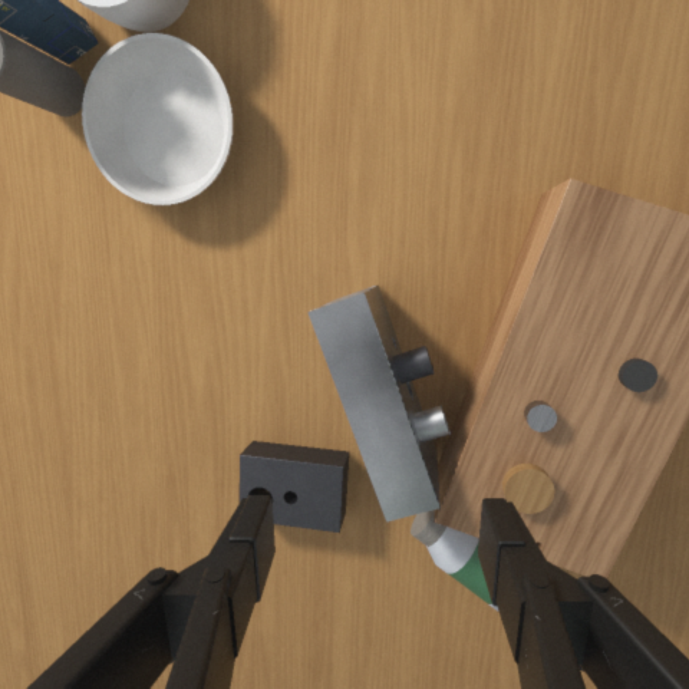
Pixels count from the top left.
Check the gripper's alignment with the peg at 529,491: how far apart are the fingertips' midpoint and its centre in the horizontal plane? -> 0.09m
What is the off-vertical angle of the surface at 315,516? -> 90 degrees
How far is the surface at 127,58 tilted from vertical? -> 27 degrees
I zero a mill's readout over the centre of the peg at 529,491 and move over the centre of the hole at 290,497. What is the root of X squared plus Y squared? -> 0.16m
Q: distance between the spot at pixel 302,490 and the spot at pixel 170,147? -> 0.26m
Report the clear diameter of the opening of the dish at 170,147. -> 0.10m
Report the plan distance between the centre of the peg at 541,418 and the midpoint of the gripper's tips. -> 0.08m
